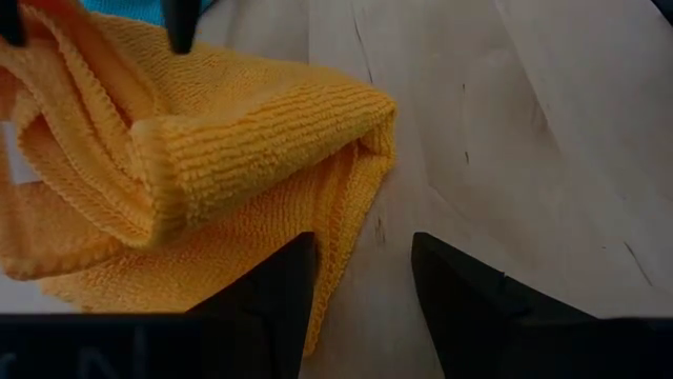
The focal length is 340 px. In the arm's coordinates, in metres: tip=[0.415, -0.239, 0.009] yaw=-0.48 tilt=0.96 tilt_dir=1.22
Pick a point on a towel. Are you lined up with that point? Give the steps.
Towel: at (211, 152)
Going straight down, the gripper lands at: (373, 262)
Error right in the image ≈ -0.031 m
Error up in the image ≈ 0.006 m
Image right, in the arm's axes = (cos(yaw), sin(yaw)) = (cos(-0.48), sin(-0.48)) = (0.887, -0.462)
Image up, in the arm's axes = (-sin(yaw), cos(yaw)) = (0.462, 0.887)
Move = error right · image right + error up · image up = -0.031 · (0.887, -0.462) + 0.006 · (0.462, 0.887) = (-0.025, 0.020) m
New position = tip + move = (0.415, -0.239) + (-0.025, 0.020) = (0.390, -0.219) m
Length of the move = √((-0.025)² + 0.020²) = 0.032 m
Lined up (within 0.02 m)? 0.032 ≥ 0.02, so no
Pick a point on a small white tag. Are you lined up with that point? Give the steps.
Small white tag: at (22, 174)
Going straight down, the gripper lands at: (373, 262)
Error right in the image ≈ -0.105 m
Error up in the image ≈ 0.018 m
Image right, in the arm's axes = (cos(yaw), sin(yaw)) = (cos(-0.48), sin(-0.48)) = (0.887, -0.462)
Image up, in the arm's axes = (-sin(yaw), cos(yaw)) = (0.462, 0.887)
Move = error right · image right + error up · image up = -0.105 · (0.887, -0.462) + 0.018 · (0.462, 0.887) = (-0.085, 0.064) m
New position = tip + move = (0.415, -0.239) + (-0.085, 0.064) = (0.330, -0.175) m
Length of the move = √((-0.085)² + 0.064²) = 0.106 m
Lined up (within 0.02 m)? 0.106 ≥ 0.02, so no
